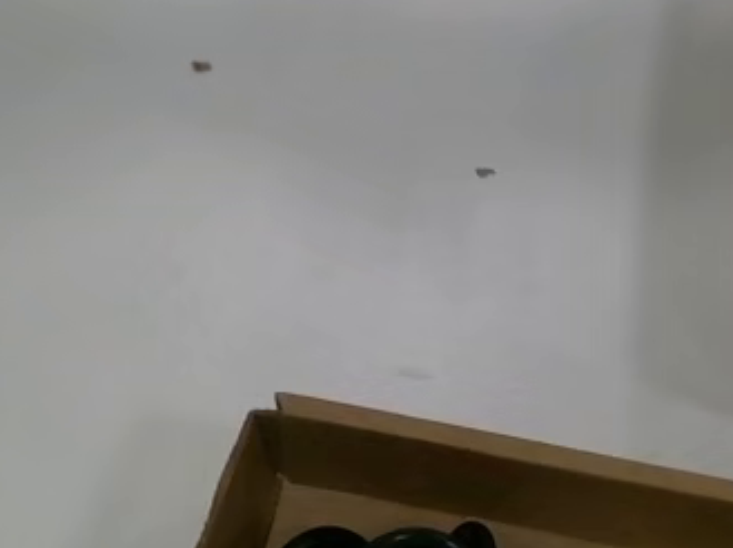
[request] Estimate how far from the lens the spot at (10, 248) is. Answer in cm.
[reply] I'd estimate 32.6 centimeters.
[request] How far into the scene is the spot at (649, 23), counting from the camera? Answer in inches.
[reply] I'd say 15.5 inches.
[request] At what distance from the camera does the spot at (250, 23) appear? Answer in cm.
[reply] Somewhere near 39.1 centimeters.
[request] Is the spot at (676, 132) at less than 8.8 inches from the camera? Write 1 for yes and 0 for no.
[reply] 0
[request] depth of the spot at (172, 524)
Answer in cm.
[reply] That's 26.9 centimeters.
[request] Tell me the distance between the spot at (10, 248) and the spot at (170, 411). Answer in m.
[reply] My estimate is 0.092 meters.
